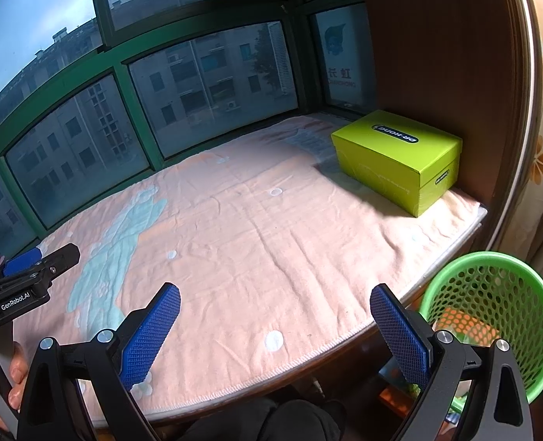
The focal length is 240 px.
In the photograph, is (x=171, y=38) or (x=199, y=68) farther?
(x=199, y=68)

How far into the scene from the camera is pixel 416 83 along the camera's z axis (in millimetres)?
323

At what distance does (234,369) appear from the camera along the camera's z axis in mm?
224

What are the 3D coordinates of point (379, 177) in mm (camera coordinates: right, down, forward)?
(178, -71, 364)

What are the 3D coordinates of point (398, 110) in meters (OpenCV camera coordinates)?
(0.257, -0.224, 0.402)

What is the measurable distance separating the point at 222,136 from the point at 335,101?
1.500 feet

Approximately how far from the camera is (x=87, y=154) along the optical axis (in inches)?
25.18

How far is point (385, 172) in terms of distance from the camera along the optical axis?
0.343m

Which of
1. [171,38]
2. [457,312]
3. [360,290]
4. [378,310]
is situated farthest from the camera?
[171,38]

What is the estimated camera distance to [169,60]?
1.977 feet

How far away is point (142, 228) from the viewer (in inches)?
19.63

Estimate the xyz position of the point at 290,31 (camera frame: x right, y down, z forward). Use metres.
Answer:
(0.066, -0.682, 0.672)

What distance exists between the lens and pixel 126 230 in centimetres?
50.9

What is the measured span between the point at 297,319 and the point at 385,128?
347 millimetres

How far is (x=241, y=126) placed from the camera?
844 mm

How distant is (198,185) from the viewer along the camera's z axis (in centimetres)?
58.5

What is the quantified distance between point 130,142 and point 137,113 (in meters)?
0.109

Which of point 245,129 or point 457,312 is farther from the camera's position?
point 245,129

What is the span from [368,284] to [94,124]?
34.74 inches

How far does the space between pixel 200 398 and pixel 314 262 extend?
22.6 centimetres

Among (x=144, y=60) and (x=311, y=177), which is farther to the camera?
(x=144, y=60)

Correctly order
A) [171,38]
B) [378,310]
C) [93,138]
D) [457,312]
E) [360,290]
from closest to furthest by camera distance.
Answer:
1. [378,310]
2. [360,290]
3. [457,312]
4. [171,38]
5. [93,138]

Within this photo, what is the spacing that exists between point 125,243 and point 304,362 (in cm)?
44.8
